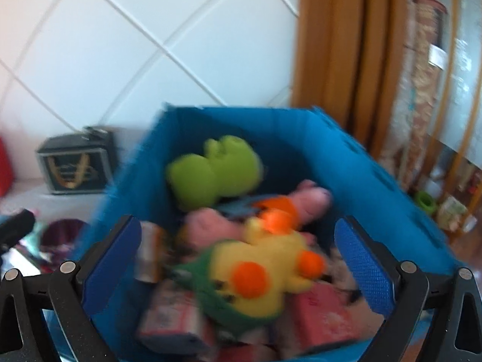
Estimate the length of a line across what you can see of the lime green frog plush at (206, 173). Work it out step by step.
Physical size ≈ 20.0 cm
Endpoints: (171, 187), (257, 155)
Size in pixels = √((257 - 171)² + (187 - 155)²) = 92 px
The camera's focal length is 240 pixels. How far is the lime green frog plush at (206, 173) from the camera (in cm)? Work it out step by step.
Depth = focal length · physical size / size in pixels = 240 · 20.0 / 92 = 52.2 cm
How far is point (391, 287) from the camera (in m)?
0.05
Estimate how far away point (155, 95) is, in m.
0.74
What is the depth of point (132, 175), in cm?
30.5
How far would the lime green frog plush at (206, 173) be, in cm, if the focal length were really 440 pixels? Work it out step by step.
Depth = focal length · physical size / size in pixels = 440 · 20.0 / 92 = 95.7 cm
